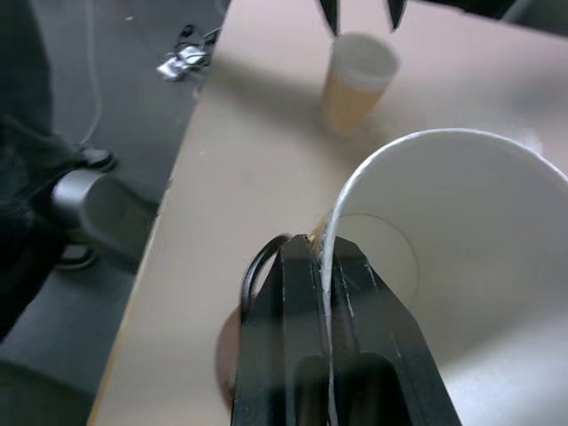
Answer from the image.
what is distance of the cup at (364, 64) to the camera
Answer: 33.2 centimetres
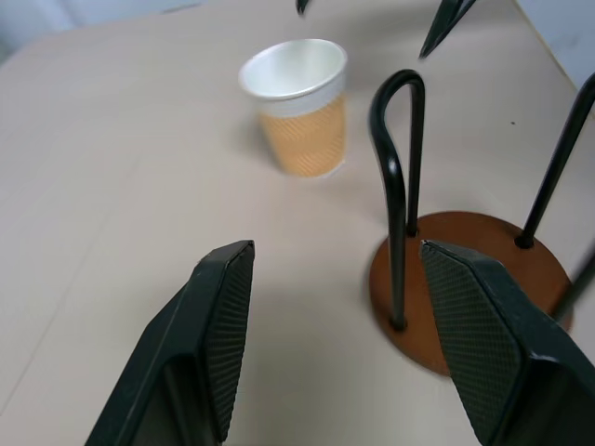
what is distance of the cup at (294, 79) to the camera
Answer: 27.6 centimetres
